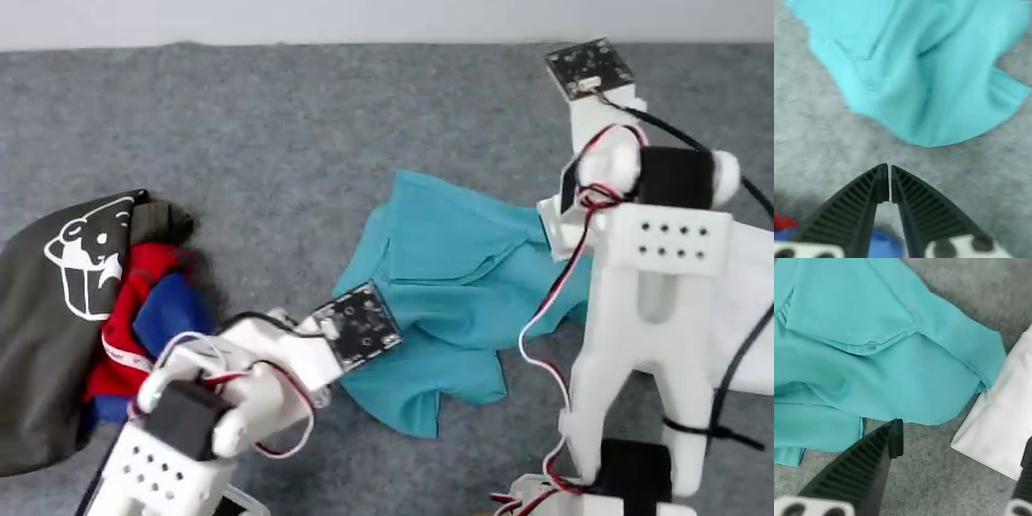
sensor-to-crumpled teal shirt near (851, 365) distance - 25.4 cm
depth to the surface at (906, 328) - 25.9 cm
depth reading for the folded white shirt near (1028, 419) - 25.1 cm
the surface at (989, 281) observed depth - 26.0 cm
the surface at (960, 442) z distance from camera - 26.8 cm
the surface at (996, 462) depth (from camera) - 26.5 cm
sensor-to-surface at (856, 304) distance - 25.8 cm
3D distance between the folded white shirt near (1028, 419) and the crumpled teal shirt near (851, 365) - 19.5 cm
